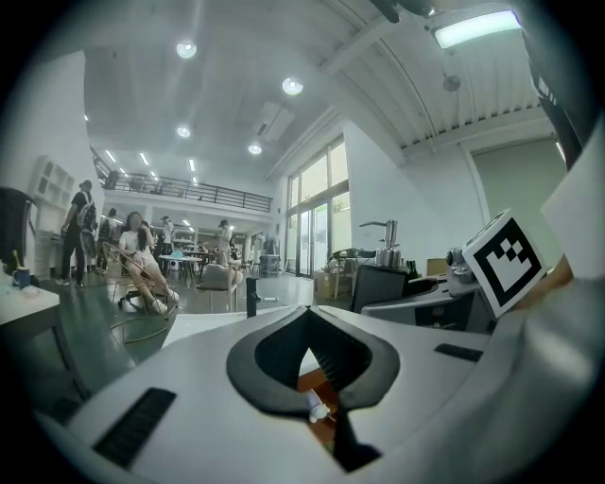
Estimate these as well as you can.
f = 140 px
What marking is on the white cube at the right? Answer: A black-and-white square marker pattern
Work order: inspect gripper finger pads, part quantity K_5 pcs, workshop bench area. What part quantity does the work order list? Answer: K_5 pcs
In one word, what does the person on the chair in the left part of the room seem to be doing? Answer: Sitting
Say how much deeper pixel column 237, row 117 sits than pixel column 275, row 305. Report lengths in m. Answer: 1.86 m
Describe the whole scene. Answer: A wide fisheye view shows a large, bright indoor space with a high ceiling, tall windows and a railed upper level. Several people are standing or sitting on the left and in the background among tables and chairs. Dark gripper fingers are in the foreground, with a white cube to the right.
I need the depth offset of pixel column 337, row 130 relative to pixel column 208, row 323, please. Report lengths in m. Answer: 3.30 m
How much distance separates the camera from the spot @ column 382, row 281? Report lengths in m. Answer: 0.15 m
Camera distance of pixel column 221, row 144? Report lengths in m. Answer: 5.04 m
